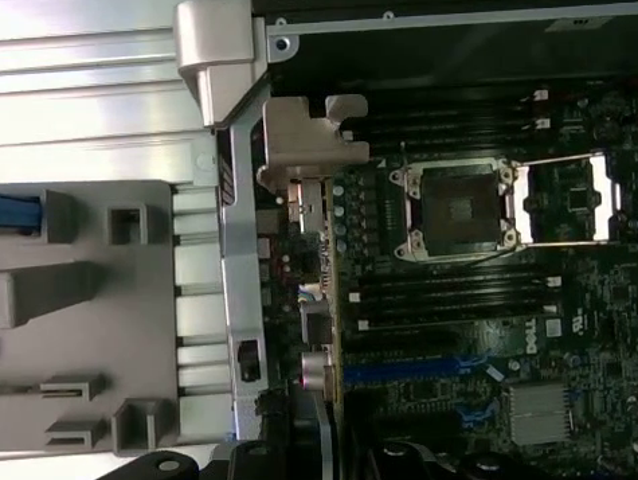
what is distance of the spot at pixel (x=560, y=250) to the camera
40.9 cm
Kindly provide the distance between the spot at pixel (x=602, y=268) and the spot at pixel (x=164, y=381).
34.7 cm
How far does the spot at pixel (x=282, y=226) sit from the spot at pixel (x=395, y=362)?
13.2 cm
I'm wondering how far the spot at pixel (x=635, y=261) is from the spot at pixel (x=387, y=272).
19.2 cm
